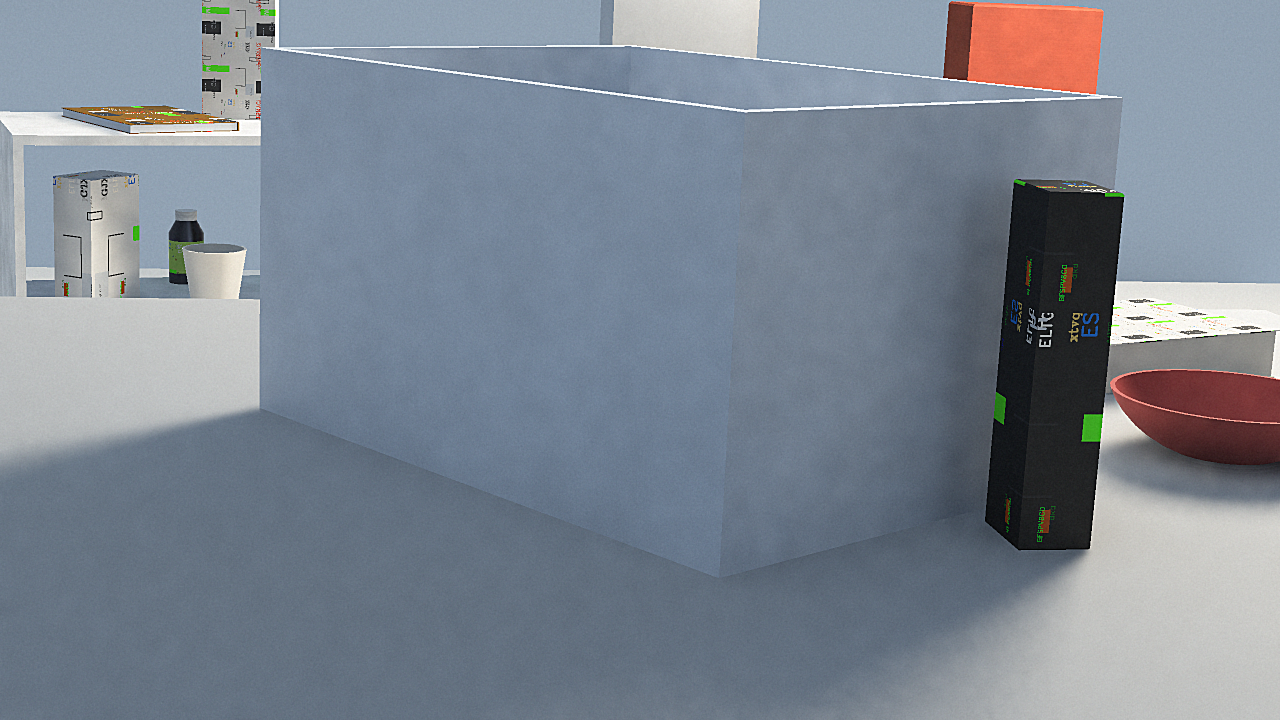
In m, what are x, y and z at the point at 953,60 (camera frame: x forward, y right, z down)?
(3.756, 0.595, -0.569)

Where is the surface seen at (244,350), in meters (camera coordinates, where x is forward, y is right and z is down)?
(1.378, -0.276, -0.007)

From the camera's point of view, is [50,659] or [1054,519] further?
[1054,519]

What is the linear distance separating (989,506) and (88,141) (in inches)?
66.58

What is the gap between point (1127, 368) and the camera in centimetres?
137.0

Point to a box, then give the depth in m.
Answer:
[1053,362], 0.982 m

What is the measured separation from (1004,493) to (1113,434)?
0.259 m

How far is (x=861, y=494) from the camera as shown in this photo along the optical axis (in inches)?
39.32

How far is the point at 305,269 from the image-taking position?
116.5cm

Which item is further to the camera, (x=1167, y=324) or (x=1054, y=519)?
(x=1167, y=324)

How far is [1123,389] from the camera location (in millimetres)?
1248

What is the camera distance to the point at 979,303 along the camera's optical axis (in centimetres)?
103.7

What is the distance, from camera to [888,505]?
1.016 metres

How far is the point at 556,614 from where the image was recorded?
877 millimetres

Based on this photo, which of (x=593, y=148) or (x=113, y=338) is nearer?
(x=593, y=148)

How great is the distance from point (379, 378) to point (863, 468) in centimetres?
29.3

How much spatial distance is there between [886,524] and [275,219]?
1.371 feet

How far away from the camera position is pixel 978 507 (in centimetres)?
107.0
